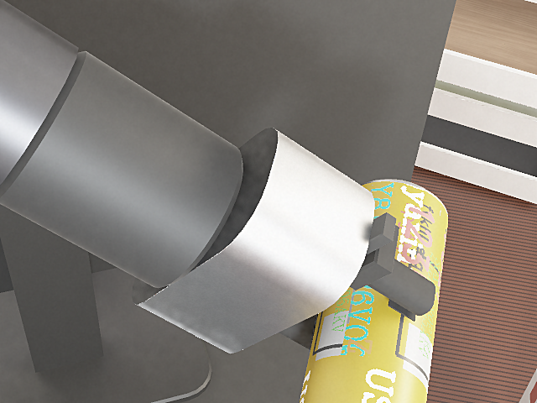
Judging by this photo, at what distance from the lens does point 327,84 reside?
60.6 centimetres

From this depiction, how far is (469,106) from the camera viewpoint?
180.4 cm

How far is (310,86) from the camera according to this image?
602 millimetres

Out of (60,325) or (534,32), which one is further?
(534,32)

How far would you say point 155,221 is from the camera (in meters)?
0.322

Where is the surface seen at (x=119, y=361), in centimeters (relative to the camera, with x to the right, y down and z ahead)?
(-12.1, 13.0, 70.7)

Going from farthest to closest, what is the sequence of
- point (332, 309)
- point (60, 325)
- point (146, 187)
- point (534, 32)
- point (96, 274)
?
point (534, 32) → point (96, 274) → point (60, 325) → point (332, 309) → point (146, 187)

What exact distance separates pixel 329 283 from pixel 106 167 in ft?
0.308

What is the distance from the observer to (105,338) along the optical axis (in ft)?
2.366

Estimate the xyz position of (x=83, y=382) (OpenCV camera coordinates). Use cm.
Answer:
(-14.8, 14.4, 69.2)

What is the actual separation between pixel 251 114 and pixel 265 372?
233 millimetres

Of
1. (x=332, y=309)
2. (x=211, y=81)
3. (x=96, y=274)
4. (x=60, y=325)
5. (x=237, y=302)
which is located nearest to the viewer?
(x=237, y=302)

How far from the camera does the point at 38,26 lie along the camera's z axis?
1.052ft

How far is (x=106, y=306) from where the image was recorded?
2.440ft

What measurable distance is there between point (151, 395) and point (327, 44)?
1.018ft

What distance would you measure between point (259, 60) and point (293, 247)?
27.2cm

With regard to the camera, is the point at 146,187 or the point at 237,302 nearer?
the point at 146,187

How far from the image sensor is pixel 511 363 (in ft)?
5.429

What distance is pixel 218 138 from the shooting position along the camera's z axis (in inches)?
13.72

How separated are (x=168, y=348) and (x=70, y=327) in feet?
0.291

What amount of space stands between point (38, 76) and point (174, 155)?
56 millimetres

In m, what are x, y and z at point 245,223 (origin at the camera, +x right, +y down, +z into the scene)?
(-0.008, 0.008, 0.316)
